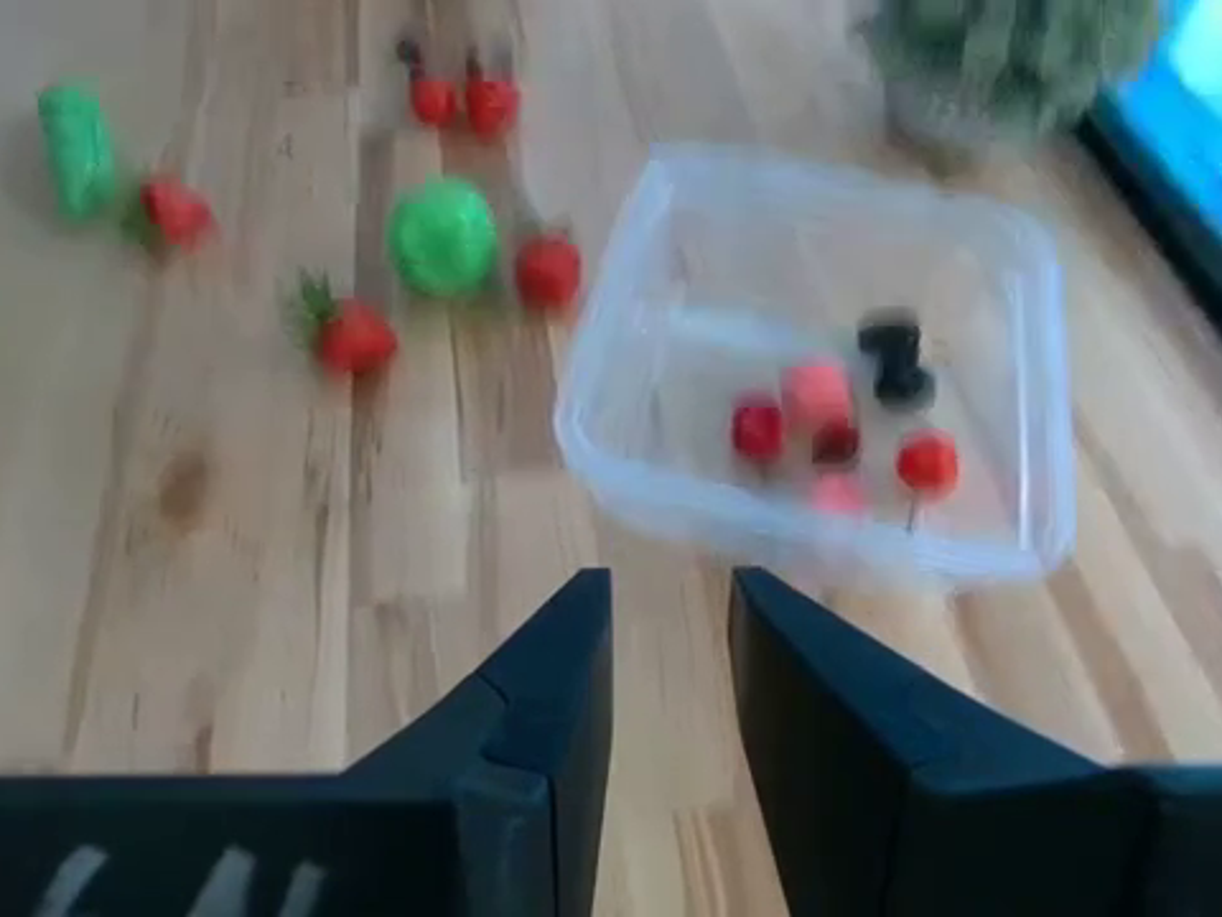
[request] Drag the red cherry at x=930, y=467 horizontally toward the nearest side edge of the frame. Which of its sides is at the back, right or left?
[reply] Left
[request] If you removed whichever of the strawberry at x=352, y=334 or the red cherry at x=930, y=467 is further left in the image, which would remain?
[reply] The red cherry
[request] Is the pixel column number of the strawberry at x=352, y=334 higher than that of the image's centre column?
[reply] No
